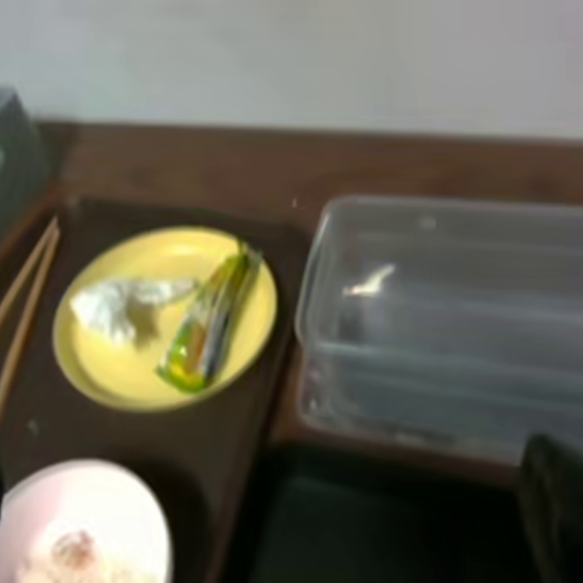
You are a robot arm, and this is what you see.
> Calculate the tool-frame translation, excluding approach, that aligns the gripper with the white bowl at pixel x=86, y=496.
Aligning the claw with the white bowl at pixel x=86, y=496 in the gripper's own frame takes 10.3 centimeters to the left and 18.2 centimeters down.
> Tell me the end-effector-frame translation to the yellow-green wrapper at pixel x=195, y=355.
Move 4.3 centimeters to the left, 14.1 centimeters down and 27.1 centimeters forward.
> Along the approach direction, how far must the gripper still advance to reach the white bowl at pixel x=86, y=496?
17.1 centimeters from the fingertips.
